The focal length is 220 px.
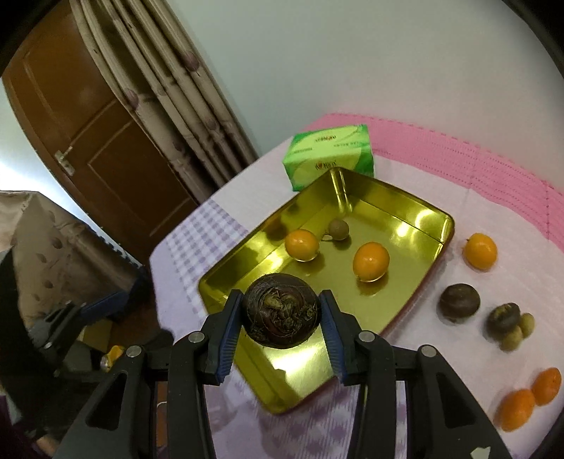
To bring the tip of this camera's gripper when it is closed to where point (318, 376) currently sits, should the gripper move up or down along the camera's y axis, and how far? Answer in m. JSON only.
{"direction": "down", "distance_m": 0.089}

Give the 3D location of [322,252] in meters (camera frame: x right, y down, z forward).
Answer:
(0.051, 0.015, 0.253)

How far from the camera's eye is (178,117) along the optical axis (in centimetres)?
83.6

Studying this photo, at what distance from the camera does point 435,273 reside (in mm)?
177

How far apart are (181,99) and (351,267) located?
3.511 feet

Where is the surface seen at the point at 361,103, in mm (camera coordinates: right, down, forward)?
(199, -327, 418)

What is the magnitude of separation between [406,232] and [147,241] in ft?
4.652

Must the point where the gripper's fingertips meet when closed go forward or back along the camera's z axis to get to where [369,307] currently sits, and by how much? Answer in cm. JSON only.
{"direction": "forward", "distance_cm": 6.1}

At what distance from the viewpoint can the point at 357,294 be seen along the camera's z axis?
0.668 feet

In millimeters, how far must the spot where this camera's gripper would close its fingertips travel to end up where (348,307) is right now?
102

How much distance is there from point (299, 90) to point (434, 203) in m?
0.528

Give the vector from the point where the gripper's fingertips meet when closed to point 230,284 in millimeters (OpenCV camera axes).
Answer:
(-62, 18, 133)

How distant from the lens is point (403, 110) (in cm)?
34.2

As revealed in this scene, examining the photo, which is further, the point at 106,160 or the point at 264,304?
the point at 106,160

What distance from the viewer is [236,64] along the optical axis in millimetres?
628

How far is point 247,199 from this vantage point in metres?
0.387

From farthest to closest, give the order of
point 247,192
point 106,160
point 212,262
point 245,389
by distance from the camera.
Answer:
point 106,160 → point 247,192 → point 212,262 → point 245,389

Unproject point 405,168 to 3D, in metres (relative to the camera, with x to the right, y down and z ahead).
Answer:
(0.200, -0.112, 0.286)

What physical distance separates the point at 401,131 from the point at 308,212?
28.9 centimetres

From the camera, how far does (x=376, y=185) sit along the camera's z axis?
22.9 centimetres

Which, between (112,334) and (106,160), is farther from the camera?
(112,334)

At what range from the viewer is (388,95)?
0.344m

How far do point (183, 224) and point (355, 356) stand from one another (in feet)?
1.438

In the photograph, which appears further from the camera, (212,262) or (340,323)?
(212,262)

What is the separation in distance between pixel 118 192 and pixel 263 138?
87.3cm

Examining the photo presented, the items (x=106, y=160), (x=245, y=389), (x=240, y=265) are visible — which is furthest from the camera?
(x=106, y=160)

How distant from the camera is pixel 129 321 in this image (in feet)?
3.730
